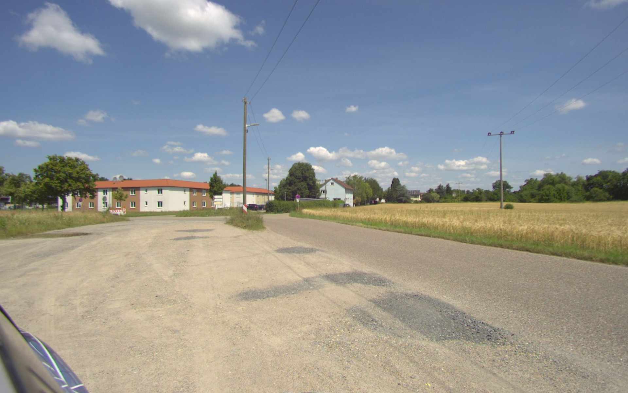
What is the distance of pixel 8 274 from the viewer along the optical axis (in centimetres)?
750

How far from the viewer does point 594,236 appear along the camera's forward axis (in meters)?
8.78

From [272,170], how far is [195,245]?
44.0 m

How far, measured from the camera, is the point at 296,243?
38.3 ft

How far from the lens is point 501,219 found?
13.8 meters

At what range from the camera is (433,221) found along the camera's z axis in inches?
577

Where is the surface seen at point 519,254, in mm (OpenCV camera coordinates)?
(5177, 1406, 8044)

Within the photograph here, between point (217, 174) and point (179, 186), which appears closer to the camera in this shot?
point (217, 174)

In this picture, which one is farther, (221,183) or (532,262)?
(221,183)

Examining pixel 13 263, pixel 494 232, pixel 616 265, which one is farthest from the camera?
pixel 494 232

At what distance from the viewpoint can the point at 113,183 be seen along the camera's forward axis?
257 ft

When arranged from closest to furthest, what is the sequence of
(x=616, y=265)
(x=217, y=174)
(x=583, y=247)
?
(x=616, y=265) → (x=583, y=247) → (x=217, y=174)

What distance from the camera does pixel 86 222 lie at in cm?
2848

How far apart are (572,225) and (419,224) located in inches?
236

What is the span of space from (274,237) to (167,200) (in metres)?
64.1

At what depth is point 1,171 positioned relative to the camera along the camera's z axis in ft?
214

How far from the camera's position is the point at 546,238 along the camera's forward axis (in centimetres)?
991

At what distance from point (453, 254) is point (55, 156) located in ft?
209

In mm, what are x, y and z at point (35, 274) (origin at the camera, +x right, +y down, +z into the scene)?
(-6219, 1744, 7409)

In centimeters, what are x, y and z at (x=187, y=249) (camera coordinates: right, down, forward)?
(-409, 178, 1101)

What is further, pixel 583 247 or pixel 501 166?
pixel 501 166

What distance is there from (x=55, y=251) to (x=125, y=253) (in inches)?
115

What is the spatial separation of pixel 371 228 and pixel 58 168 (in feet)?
178
